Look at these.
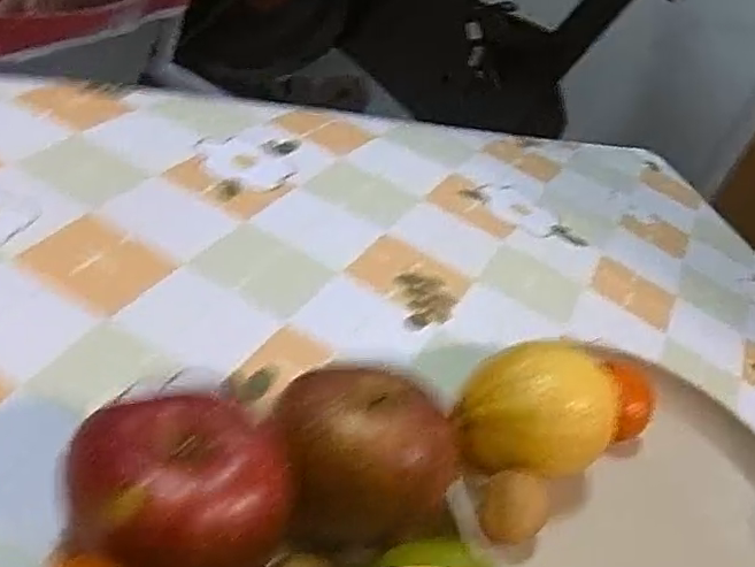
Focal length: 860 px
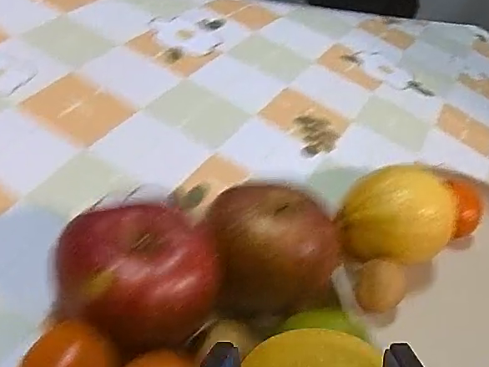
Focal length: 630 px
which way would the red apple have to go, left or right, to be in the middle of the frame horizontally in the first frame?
Right.
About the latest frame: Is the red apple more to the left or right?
Left.
